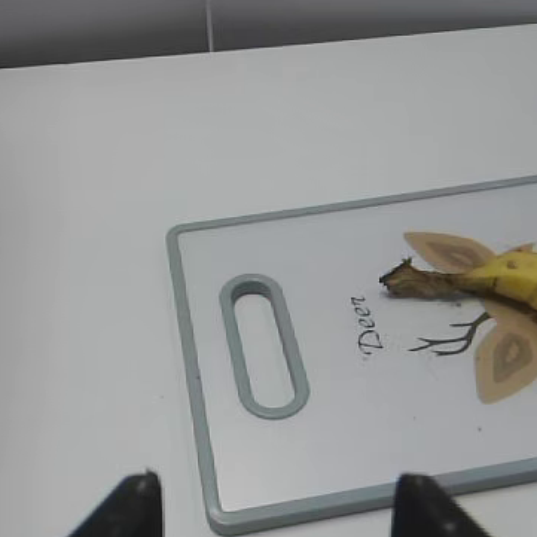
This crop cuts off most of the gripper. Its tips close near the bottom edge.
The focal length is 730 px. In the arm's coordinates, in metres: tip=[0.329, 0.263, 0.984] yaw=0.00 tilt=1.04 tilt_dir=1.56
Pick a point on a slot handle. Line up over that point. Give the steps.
Slot handle: pixel (262, 342)
Going straight down, the gripper lands: below the image
Error right in the image ≈ 0.001 m
Error up in the image ≈ 0.220 m
Image right, in the arm's axes = (cos(yaw), sin(yaw)) = (cos(0.00), sin(0.00)) = (1.000, 0.000)
Image up, in the arm's axes = (-sin(yaw), cos(yaw)) = (0.000, 1.000)
Move = error right × image right + error up × image up = 0.001 × (1.000, 0.000) + 0.220 × (0.000, 1.000) = (0.001, 0.220) m
Target = tip + move = (0.329, 0.263) + (0.001, 0.220) = (0.330, 0.483) m
Distance to move = √(0.001² + 0.220²) = 0.220 m
Already lined up (within 0.02 m)? 0.220 ≥ 0.02, so no
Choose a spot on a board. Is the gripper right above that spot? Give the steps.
Board: pixel (231, 513)
Going straight down, the gripper lands: below the image
Error right in the image ≈ -0.013 m
Error up in the image ≈ 0.109 m
Image right, in the arm's axes = (cos(yaw), sin(yaw)) = (cos(0.00), sin(0.00)) = (1.000, 0.000)
Image up, in the arm's axes = (-sin(yaw), cos(yaw)) = (0.000, 1.000)
Move = error right × image right + error up × image up = -0.013 × (1.000, 0.000) + 0.109 × (0.000, 1.000) = (-0.013, 0.109) m
Target = tip + move = (0.329, 0.263) + (-0.013, 0.109) = (0.316, 0.372) m
Distance to move = √((-0.013)² + 0.109²) = 0.110 m
Lined up (within 0.02 m)? 0.110 ≥ 0.02, so no
